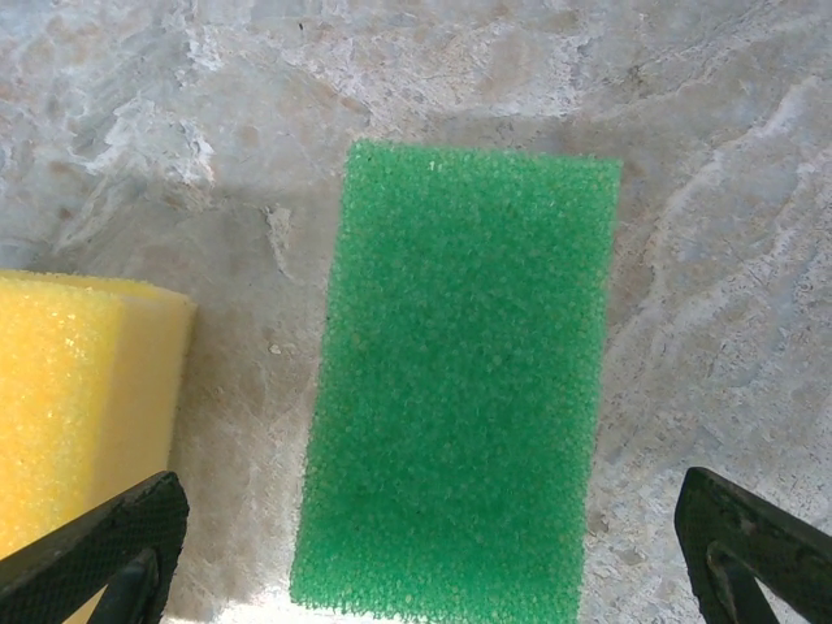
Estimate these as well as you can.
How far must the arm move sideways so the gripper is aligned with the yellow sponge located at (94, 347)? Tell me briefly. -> 7.1 cm left, more or less.
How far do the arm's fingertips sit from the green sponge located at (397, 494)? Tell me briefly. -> Approximately 2.7 cm.
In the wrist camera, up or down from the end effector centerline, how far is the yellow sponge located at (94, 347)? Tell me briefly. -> 2.0 cm up relative to the gripper axis.
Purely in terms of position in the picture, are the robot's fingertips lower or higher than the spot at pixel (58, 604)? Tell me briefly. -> The robot's fingertips are higher in the picture.
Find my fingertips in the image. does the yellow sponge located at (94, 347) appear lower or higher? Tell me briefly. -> In the image, the yellow sponge located at (94, 347) appears higher than the fingertips.
